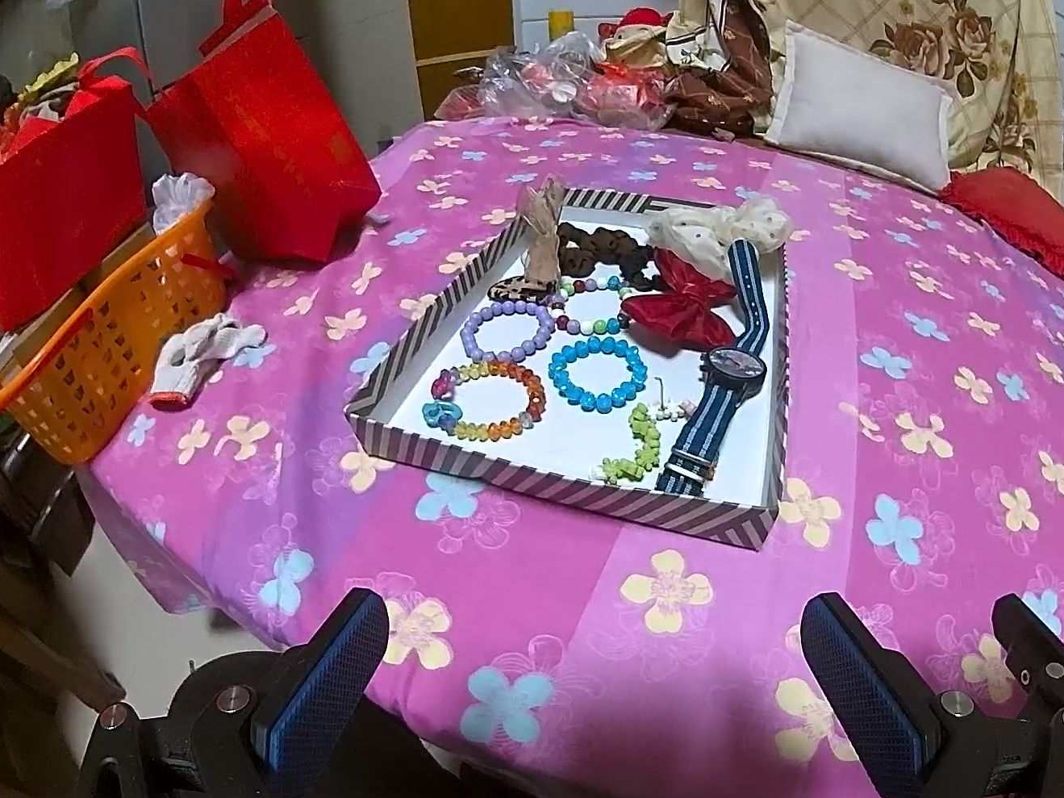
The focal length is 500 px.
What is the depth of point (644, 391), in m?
0.30
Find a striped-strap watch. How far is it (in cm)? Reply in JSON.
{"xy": [732, 369], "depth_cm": 28.9}
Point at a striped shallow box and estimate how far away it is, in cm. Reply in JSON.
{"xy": [706, 519], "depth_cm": 22.4}
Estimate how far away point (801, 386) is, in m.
0.30
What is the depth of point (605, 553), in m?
0.23
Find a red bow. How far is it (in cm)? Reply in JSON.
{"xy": [683, 319], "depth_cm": 30.6}
